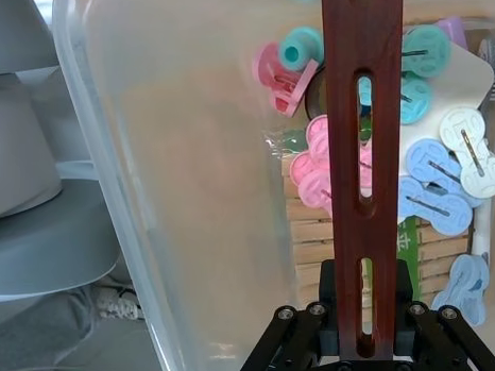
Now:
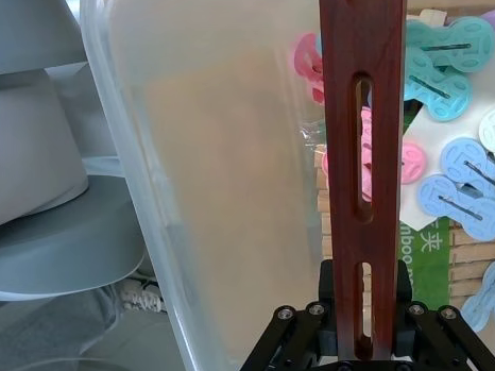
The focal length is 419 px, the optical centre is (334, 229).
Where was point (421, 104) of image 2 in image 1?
hidden
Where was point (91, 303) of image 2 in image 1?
[66, 312]
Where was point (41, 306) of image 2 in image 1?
[13, 316]
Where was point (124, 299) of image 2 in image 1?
[100, 307]
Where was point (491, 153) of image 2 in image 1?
[452, 152]
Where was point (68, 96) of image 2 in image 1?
[40, 101]
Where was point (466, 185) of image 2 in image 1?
[431, 184]
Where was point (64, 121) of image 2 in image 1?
[36, 126]
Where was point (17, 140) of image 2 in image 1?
out of view
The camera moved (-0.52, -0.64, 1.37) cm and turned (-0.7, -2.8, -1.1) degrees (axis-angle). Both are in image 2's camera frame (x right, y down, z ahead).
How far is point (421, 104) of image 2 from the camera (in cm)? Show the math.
Same point in image 1: hidden, so can't triangulate
Estimated depth ~ 21.3 cm
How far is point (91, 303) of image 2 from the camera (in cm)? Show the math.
Same point in image 1: (66, 312)
Lens distortion: small
With the camera's turn undone = (66, 312) rotated by (0.7, 2.8, 1.1) degrees = (93, 300)
Shift in y = 300 - 303 = -3 px, too small to triangulate
Estimated depth ~ 104.8 cm
